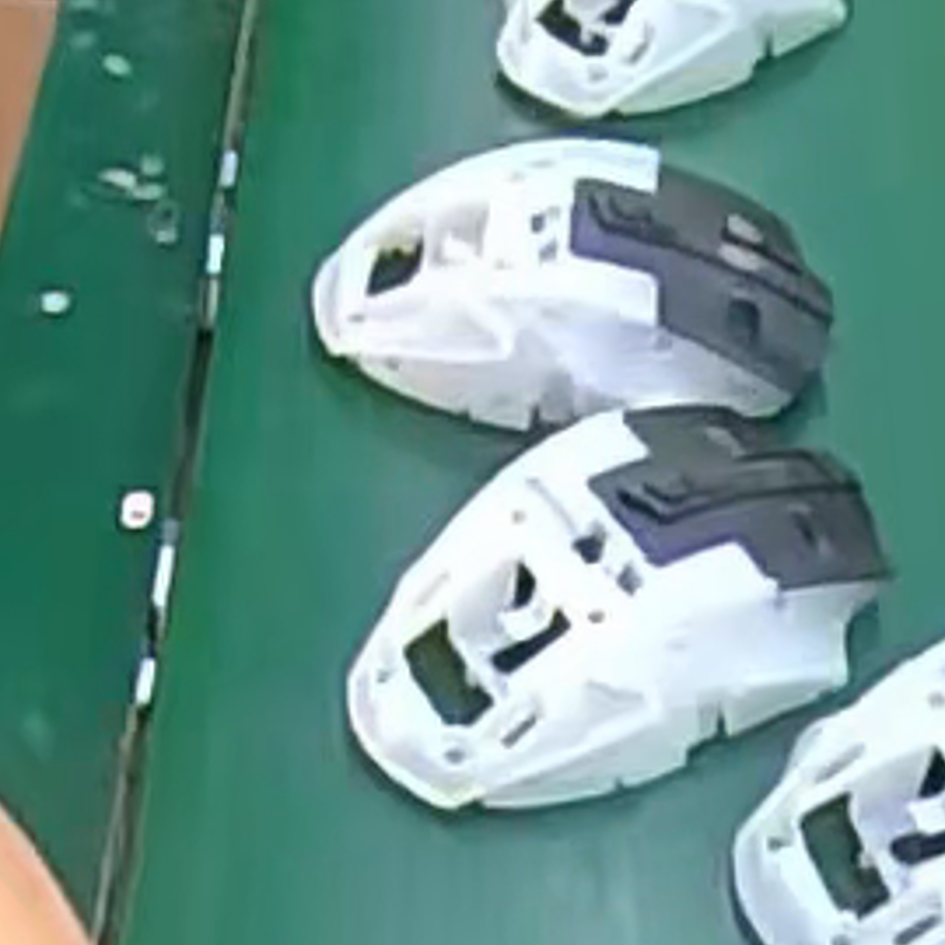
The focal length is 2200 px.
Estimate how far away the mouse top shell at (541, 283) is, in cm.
50.1
